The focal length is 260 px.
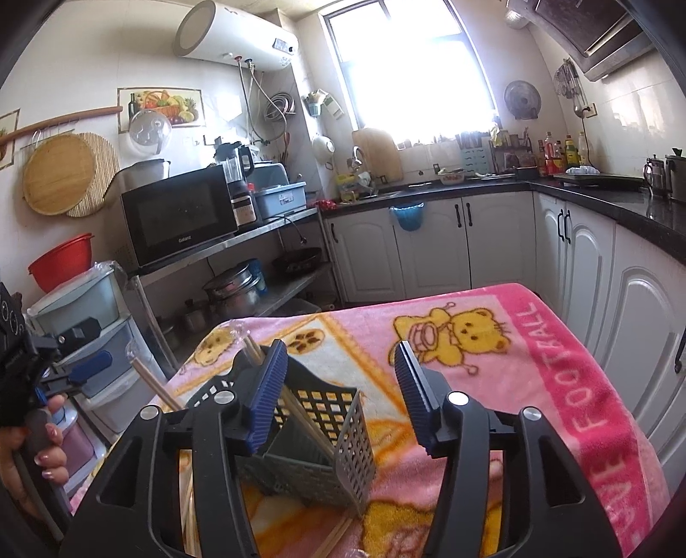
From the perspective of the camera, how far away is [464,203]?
1229 millimetres

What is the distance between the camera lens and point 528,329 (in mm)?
357

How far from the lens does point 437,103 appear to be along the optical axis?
156.1 cm

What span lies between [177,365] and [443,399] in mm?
900

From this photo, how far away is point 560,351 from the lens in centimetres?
27.9

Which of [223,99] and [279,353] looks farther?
[223,99]

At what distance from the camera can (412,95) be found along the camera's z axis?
161.1cm

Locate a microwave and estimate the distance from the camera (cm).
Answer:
[179, 214], 73.8 cm

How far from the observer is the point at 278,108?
1.508 meters

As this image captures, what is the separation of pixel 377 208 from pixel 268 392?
1.453 metres

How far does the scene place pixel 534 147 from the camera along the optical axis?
1236mm

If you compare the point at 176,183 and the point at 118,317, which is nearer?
the point at 118,317

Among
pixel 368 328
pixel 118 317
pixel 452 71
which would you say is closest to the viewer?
pixel 368 328

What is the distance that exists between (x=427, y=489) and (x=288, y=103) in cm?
207.4

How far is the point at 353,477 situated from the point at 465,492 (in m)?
0.173

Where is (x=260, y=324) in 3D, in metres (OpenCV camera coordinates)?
(-0.207, 0.108, 0.657)

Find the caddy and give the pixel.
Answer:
(317, 463)

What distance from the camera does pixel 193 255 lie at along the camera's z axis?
0.809m

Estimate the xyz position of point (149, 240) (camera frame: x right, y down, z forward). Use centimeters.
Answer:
(-61.4, -13.6, 67.5)
